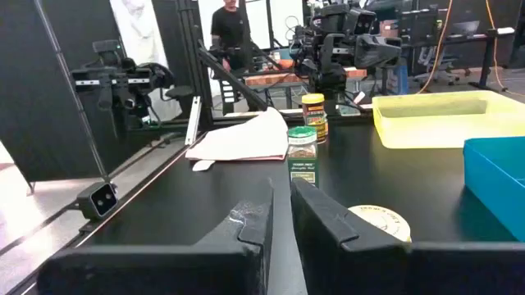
If one arm comes in from the left edge of the photo and another from the right, which arm is nearer to the blue bin @ column 502, row 179, left or right?
a) right
b) left
a)
If the blue bin @ column 502, row 179 were shoved to the left across the picture, would it head toward the edge or the middle?
a) the middle
b) the edge
a)
